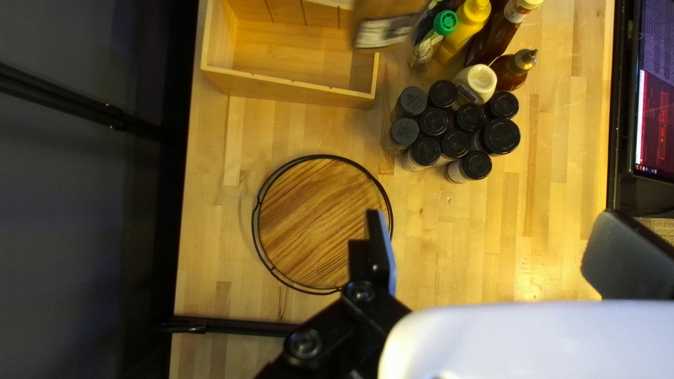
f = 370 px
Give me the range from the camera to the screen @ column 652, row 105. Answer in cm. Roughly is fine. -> 67 cm
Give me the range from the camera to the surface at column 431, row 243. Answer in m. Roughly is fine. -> 0.67 m
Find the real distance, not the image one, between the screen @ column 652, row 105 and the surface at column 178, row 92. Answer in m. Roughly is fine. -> 1.00 m
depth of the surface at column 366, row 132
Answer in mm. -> 675 mm
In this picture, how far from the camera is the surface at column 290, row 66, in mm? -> 672 mm
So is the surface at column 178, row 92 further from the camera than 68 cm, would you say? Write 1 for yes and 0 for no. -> 1
